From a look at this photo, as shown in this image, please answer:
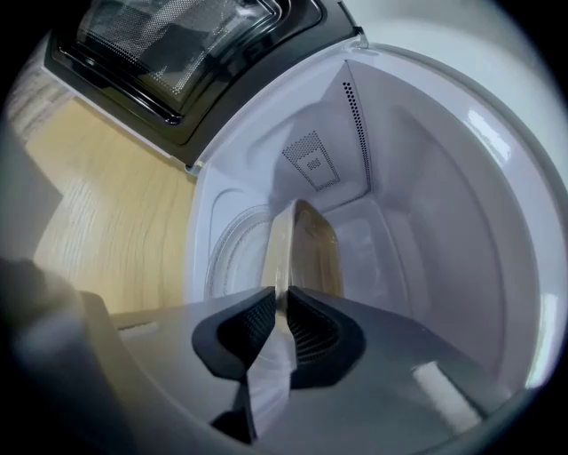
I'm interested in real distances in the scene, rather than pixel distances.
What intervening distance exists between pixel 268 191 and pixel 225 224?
103 mm

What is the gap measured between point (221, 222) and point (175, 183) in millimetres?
88

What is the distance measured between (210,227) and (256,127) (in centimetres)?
11.4

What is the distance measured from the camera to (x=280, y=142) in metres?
0.161

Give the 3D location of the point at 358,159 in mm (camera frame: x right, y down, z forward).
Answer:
(116, -101, 181)

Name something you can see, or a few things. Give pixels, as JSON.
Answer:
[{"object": "glass turntable", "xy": [233, 259]}, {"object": "open door", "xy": [177, 44]}, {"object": "tan lidded container", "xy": [305, 259]}]

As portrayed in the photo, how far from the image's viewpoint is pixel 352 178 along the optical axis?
0.756ft

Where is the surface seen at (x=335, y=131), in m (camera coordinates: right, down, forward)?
(0.066, -0.116, 0.143)

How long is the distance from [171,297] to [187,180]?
14.7 centimetres

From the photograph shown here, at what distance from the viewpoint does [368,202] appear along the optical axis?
0.842ft

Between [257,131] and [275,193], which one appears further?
[275,193]

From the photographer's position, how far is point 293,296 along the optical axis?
9.7 centimetres

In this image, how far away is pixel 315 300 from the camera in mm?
80

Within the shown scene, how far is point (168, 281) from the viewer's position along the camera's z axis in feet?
0.350

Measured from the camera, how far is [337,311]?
6.3cm

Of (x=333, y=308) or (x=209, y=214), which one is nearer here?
(x=333, y=308)

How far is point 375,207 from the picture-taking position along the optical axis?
0.246 m

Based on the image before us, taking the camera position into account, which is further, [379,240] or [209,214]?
[379,240]
